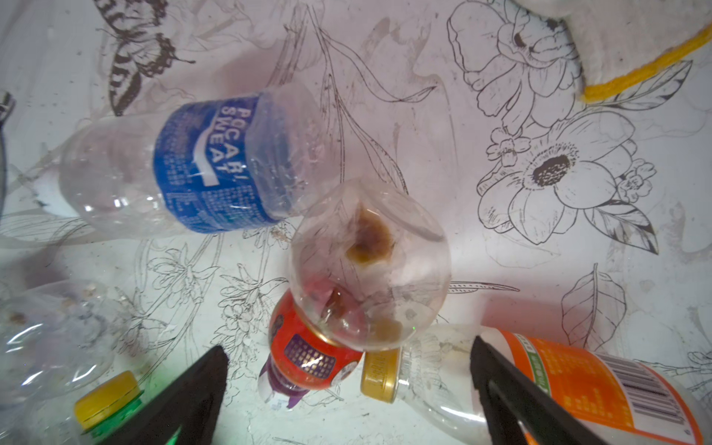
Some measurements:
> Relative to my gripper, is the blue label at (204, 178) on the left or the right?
Left.
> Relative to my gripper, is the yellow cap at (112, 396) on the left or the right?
Left.
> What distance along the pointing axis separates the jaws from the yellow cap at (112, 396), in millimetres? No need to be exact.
31 millimeters.
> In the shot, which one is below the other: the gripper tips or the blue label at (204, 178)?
The gripper tips.
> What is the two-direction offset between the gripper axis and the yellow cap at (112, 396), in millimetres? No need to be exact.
150 millimeters to the left, 77 millimeters down.
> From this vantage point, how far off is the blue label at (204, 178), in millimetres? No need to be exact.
110 millimeters.
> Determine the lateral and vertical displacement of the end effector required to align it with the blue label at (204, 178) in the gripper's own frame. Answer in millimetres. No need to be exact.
65 millimeters to the left, 53 millimeters up.
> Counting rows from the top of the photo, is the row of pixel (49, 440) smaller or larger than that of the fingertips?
Larger.
